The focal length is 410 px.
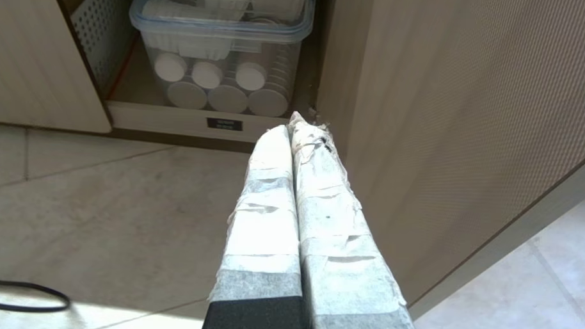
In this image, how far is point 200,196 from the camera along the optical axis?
82.2 centimetres

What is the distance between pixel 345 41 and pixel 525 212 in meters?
0.379

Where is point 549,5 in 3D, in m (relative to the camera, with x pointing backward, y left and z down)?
(-0.150, -0.091, -0.056)

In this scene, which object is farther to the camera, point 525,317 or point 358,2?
point 525,317

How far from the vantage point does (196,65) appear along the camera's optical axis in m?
0.738

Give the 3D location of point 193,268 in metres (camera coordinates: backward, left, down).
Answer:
(-0.735, 0.181, 0.189)

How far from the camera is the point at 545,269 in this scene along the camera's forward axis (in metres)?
0.824

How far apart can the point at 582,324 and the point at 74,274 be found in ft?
2.979

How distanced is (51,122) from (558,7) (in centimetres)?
89.6

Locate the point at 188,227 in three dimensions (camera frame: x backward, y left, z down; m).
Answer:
(-0.781, 0.202, 0.122)

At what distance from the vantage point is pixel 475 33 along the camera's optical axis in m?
0.200

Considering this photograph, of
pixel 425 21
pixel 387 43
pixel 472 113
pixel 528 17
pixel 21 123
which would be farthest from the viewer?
pixel 21 123

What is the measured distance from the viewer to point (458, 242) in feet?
0.695

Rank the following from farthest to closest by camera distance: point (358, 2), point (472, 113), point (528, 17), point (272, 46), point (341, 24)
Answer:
1. point (272, 46)
2. point (341, 24)
3. point (358, 2)
4. point (472, 113)
5. point (528, 17)

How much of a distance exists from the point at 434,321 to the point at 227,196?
1.458ft

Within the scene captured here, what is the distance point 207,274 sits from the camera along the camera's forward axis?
2.394ft

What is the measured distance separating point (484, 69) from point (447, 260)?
0.099 meters

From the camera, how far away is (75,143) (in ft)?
2.848

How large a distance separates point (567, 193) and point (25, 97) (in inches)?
34.26

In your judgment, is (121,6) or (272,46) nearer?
(272,46)

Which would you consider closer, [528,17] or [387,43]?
[528,17]

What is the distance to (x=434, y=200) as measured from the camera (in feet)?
0.794

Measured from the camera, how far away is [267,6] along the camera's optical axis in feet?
2.475
